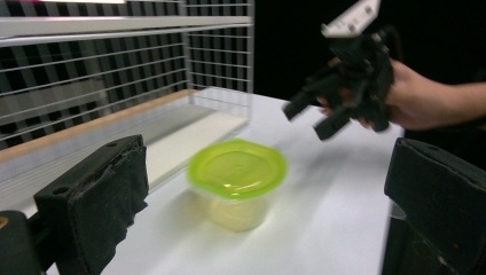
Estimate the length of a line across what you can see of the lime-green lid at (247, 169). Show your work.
Real span ≈ 10.2 cm
Opposite edges: (188, 169), (285, 169)
Span in the image = 285 - 188 = 97 px
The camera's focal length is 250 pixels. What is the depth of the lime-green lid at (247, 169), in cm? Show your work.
Distance = focal length × real span / span in the image = 250 × 10.2 / 97 = 26.3 cm
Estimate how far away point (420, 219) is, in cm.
7.6
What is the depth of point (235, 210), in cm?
26.5
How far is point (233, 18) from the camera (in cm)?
38.1
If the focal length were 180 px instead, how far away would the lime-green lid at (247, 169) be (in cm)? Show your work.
Distance = focal length × real span / span in the image = 180 × 10.2 / 97 = 18.9 cm
